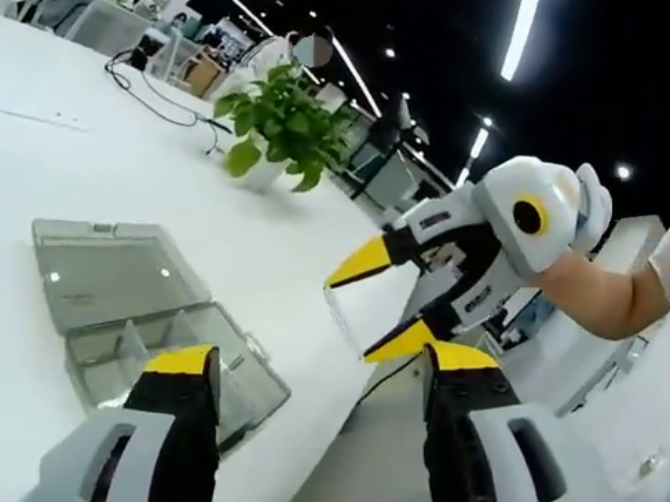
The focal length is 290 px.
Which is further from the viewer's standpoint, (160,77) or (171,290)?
(160,77)

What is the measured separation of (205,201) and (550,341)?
263.2 centimetres

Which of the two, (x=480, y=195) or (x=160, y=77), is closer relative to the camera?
(x=480, y=195)

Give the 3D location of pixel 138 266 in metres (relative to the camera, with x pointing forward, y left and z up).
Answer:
(0.241, 0.194, -0.020)

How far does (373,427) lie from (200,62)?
16.190 feet

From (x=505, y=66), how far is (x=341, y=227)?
2507 millimetres

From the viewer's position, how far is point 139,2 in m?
1.786

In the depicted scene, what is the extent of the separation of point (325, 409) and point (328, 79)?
19.332ft

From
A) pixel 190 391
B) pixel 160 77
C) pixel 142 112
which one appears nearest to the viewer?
pixel 190 391

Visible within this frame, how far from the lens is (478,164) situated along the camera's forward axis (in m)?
4.684

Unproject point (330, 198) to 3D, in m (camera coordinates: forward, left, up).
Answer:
(1.429, 0.020, 0.260)

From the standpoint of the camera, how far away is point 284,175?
1.073 meters

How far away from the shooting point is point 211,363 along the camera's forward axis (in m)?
0.094

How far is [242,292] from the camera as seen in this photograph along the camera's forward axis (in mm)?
386

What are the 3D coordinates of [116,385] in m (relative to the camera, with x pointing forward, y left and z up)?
(0.158, 0.164, -0.110)

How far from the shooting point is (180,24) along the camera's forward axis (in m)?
2.411

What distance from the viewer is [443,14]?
2.405 m

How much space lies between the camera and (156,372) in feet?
0.261

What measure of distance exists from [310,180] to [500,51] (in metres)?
3.244

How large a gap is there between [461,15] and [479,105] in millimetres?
1473

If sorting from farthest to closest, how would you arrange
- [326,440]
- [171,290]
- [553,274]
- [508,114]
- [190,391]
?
[508,114] > [326,440] > [171,290] > [553,274] > [190,391]

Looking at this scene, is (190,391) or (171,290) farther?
(171,290)

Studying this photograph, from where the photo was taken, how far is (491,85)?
9.536 feet
